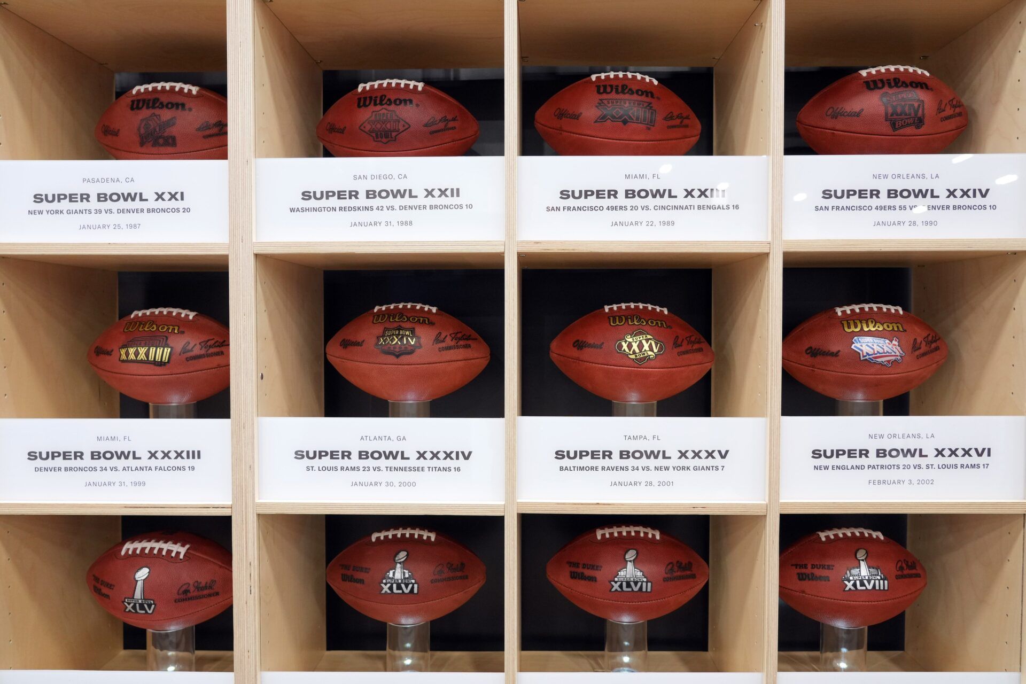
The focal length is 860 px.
The white football lace at (868, 309) is at a depth of 1.44m.
The camera's distance to the football at (884, 115) comes out to 1.42m.
In this image, the depth of pixel (172, 388) is roughly 1.44m.
The white label placard at (642, 198) sits 1.38m from the camera.
From pixel (862, 101) to the white football lace at (868, 309) it is 0.34m.
